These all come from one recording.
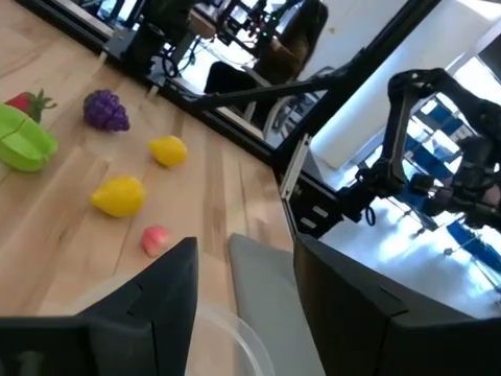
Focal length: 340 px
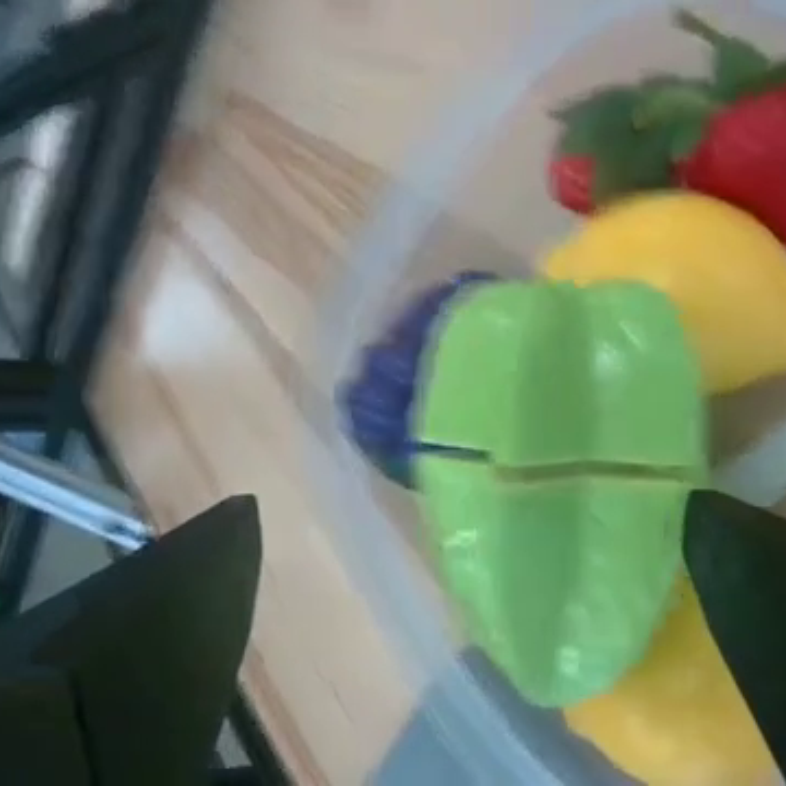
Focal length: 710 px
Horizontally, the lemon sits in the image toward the right.
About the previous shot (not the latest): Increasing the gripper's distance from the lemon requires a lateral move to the right.
